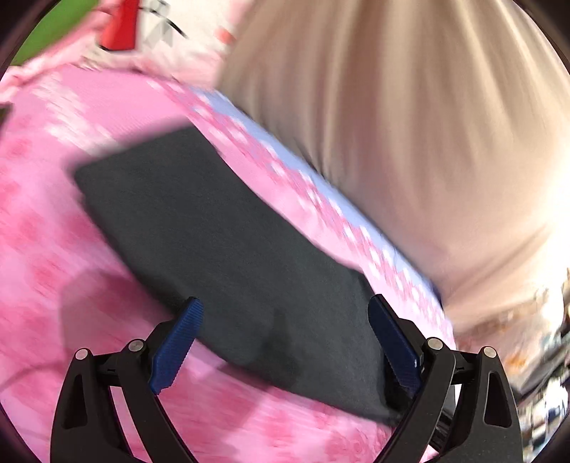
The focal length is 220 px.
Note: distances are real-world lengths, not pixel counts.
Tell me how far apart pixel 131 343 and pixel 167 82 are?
54.2 cm

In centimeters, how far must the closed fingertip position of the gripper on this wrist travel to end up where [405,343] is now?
7.7

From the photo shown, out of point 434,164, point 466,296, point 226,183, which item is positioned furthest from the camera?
point 466,296

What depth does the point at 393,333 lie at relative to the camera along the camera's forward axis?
0.082 meters

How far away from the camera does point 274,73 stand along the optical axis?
1.430 feet

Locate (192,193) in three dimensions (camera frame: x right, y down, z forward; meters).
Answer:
(-0.091, -0.044, 0.197)

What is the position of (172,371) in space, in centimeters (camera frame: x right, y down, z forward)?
(-4.5, 5.3, 6.7)

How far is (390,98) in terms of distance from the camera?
36.3cm

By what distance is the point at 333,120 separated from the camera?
0.468m

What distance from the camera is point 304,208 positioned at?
1.317 feet

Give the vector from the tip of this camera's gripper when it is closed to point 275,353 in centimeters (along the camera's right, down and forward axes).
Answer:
(-0.9, 6.3, 4.0)

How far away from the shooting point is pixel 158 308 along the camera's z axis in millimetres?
135

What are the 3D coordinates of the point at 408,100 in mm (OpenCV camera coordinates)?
(262, -298, 349)

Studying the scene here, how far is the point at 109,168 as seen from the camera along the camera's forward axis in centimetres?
13.1

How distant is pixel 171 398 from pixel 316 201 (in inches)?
16.69

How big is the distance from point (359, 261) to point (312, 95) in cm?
39.6

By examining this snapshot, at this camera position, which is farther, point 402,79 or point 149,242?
point 402,79

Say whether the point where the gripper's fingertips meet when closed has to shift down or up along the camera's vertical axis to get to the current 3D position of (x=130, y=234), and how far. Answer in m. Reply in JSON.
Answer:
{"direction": "up", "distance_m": 0.038}

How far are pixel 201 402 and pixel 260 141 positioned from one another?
49.1cm

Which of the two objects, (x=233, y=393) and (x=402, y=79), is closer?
(x=233, y=393)

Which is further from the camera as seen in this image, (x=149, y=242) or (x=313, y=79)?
(x=313, y=79)

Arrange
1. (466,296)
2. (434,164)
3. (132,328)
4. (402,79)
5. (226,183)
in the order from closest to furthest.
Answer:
(132,328), (226,183), (402,79), (434,164), (466,296)

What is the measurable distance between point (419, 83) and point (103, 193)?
551 millimetres

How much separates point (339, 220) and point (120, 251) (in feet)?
1.414

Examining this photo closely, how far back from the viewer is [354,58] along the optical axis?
34.5cm

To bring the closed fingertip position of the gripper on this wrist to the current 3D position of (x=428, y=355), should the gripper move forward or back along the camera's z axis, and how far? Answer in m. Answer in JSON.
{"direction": "back", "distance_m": 0.070}

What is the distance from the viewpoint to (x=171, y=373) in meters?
0.066
